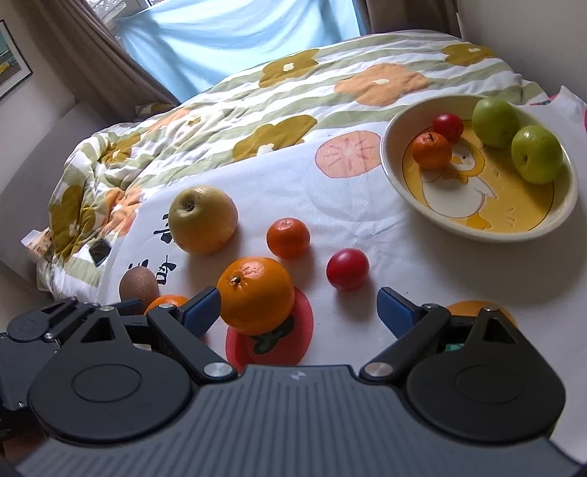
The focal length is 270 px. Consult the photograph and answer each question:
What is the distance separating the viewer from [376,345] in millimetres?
174

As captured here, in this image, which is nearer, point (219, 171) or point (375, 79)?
point (219, 171)

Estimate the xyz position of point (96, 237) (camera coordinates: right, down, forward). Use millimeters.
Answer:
(-726, 41, 797)

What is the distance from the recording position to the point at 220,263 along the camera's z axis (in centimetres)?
26.9

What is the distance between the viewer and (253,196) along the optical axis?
12.35 inches

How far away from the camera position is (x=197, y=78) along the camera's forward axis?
4.606ft

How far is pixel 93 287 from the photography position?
24.90 inches

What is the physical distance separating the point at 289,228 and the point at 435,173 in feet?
0.488

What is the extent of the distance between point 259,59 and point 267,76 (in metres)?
0.450

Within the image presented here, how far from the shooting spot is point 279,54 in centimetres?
133.0

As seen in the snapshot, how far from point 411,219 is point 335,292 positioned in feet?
0.299

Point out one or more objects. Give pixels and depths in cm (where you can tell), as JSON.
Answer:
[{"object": "red cherry tomato", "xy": [347, 268], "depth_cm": 19.5}, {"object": "white cloth", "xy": [367, 219], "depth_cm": 23.9}, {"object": "cream bowl", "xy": [542, 230]}]

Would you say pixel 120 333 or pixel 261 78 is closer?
pixel 120 333

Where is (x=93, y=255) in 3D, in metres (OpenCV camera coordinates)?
(-0.681, 0.098, 0.730)

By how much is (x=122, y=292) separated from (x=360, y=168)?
0.292 m

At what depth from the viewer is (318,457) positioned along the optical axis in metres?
0.033

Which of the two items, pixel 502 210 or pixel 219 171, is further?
pixel 219 171

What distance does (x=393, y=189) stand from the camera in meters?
0.249
